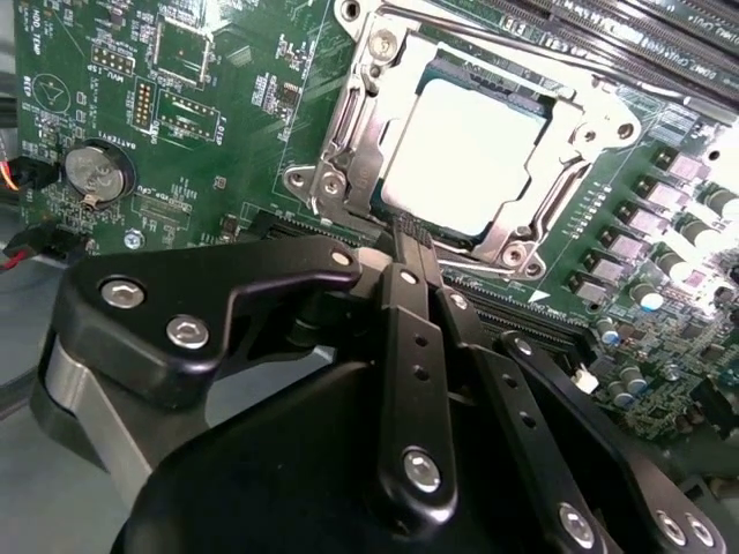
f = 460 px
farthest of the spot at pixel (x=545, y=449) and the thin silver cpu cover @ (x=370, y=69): the thin silver cpu cover @ (x=370, y=69)
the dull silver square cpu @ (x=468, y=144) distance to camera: 6 inches
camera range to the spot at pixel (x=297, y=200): 6 inches
